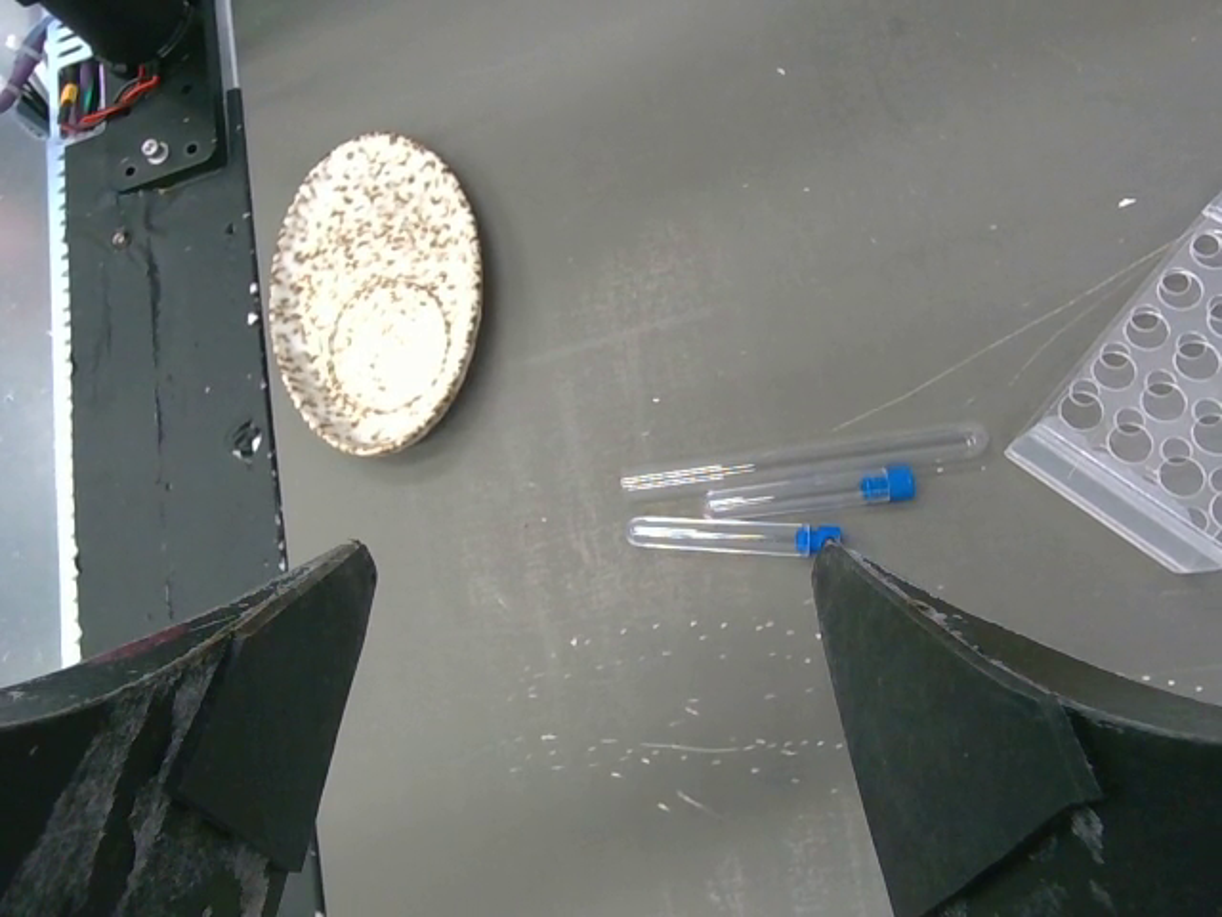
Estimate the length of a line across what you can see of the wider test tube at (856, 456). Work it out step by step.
Actual size: about 15.1 cm
Endpoints: (623, 488), (988, 439)
Apparent size = sqrt((988 - 623)^2 + (488 - 439)^2) = 368 px
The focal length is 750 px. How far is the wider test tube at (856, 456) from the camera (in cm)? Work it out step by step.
Distance from the camera = focal length * actual size / apparent size = 750 * 15.1 / 368 = 30.8 cm
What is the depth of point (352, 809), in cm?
33.0
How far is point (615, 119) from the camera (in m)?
0.367
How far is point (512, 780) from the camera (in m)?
0.318
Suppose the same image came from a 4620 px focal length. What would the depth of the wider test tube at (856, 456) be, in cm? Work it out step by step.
Distance from the camera = focal length * actual size / apparent size = 4620 * 15.1 / 368 = 189.6 cm
